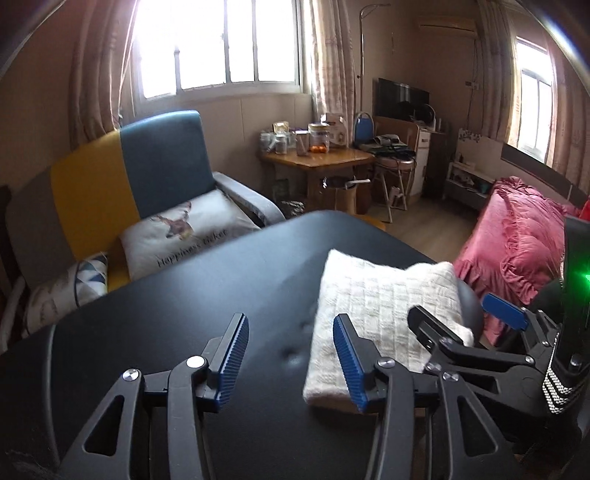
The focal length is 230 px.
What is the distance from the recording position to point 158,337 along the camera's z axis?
0.340 m

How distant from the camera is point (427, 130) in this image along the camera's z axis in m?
1.618

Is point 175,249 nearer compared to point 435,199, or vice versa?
point 175,249

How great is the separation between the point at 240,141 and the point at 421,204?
186.4 centimetres

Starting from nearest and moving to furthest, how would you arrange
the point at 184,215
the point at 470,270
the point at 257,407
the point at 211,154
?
the point at 257,407 < the point at 470,270 < the point at 184,215 < the point at 211,154

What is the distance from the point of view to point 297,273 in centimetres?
46.8

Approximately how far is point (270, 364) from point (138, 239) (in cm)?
71.2

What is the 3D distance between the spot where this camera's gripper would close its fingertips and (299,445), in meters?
0.223

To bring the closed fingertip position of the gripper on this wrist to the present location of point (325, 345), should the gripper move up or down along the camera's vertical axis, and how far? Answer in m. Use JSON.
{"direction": "down", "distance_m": 0.082}

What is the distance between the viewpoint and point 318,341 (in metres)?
0.280

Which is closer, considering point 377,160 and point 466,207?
point 377,160

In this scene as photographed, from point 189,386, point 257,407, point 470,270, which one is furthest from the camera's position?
point 470,270

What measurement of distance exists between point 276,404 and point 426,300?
263 millimetres

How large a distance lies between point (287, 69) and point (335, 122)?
0.553 meters

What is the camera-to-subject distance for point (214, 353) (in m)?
0.081

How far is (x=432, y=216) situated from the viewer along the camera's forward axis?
184.3cm

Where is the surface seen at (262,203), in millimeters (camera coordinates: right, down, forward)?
(-96, -176, 761)

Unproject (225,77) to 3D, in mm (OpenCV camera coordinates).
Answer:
(-393, -1070, 1017)

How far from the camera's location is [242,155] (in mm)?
1286

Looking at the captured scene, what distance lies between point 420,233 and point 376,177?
0.572m

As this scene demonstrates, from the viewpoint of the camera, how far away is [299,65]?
3.963ft

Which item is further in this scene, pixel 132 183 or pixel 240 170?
pixel 240 170

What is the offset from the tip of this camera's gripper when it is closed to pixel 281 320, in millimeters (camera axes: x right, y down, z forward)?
(-15, 77, 247)

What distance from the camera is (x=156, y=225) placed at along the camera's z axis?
75.8cm

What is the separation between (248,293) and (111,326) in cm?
31.4

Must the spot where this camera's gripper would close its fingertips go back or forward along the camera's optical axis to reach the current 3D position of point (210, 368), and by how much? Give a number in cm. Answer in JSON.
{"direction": "back", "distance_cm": 5.9}

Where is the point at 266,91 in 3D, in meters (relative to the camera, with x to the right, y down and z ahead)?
(-0.156, -1.058, 1.183)
